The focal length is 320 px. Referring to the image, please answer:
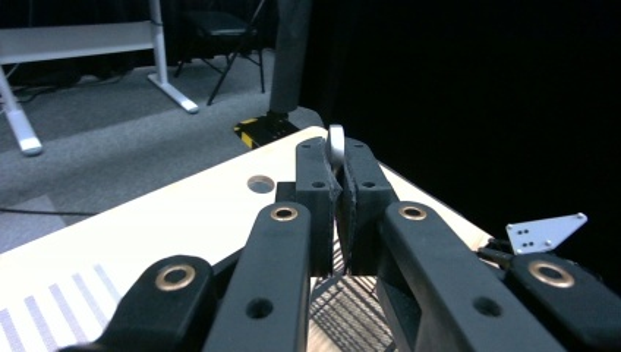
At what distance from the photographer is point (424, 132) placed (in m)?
1.261

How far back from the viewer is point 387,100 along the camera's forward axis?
52.79 inches

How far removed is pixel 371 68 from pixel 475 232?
0.964 metres

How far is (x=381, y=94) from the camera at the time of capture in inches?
53.37

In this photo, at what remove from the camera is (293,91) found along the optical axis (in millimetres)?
1640

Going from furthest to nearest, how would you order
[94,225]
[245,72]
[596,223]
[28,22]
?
1. [245,72]
2. [28,22]
3. [596,223]
4. [94,225]

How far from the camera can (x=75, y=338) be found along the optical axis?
1.085 feet

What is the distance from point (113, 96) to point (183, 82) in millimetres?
433

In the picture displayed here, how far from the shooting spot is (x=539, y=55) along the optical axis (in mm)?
910

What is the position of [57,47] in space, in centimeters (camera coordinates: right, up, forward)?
(-125.9, 64.0, 157.5)

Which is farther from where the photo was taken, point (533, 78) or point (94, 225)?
point (533, 78)

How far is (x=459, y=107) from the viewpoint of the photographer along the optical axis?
1.127m

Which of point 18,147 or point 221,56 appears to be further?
point 221,56

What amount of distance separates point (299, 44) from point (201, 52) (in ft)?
3.942

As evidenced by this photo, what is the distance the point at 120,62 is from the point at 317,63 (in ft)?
4.404

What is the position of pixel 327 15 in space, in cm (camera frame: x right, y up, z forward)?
(8.3, 72.4, 143.0)

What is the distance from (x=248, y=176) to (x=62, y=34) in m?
1.733

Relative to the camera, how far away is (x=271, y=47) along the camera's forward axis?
8.906 feet

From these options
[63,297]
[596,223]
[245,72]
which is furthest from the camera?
[245,72]

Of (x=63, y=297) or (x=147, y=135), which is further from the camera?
(x=147, y=135)

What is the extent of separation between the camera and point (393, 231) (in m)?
0.073

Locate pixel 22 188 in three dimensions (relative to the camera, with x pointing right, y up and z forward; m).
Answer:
(-1.133, -0.052, 1.244)

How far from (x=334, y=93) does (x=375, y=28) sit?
37.2cm
